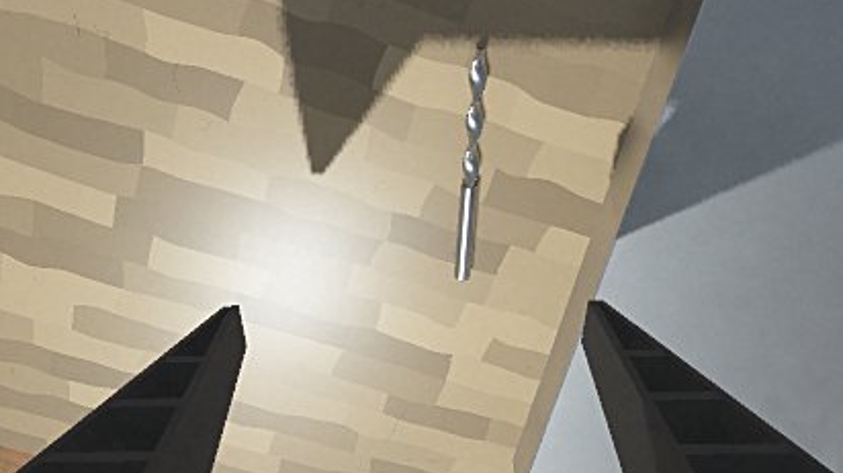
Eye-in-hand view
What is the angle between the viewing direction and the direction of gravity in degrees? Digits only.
27

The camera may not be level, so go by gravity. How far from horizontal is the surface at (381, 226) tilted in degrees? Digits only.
0

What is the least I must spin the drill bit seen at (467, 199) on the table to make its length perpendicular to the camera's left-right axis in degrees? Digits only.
0

